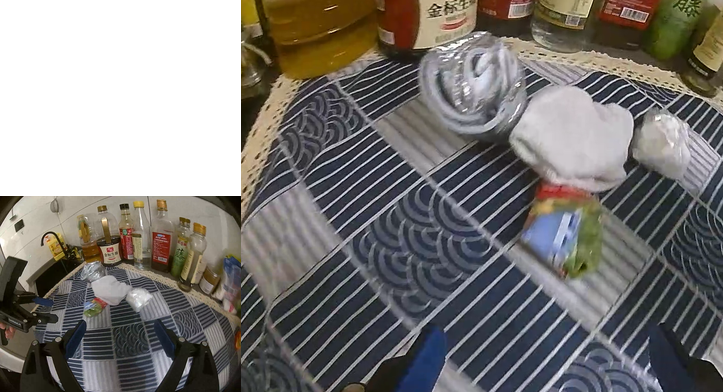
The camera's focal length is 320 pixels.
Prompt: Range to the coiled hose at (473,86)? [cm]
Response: 17.0 centimetres.

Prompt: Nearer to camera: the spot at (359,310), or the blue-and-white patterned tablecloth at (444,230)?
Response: The spot at (359,310).

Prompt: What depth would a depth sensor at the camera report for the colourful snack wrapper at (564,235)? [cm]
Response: 18.0 centimetres.

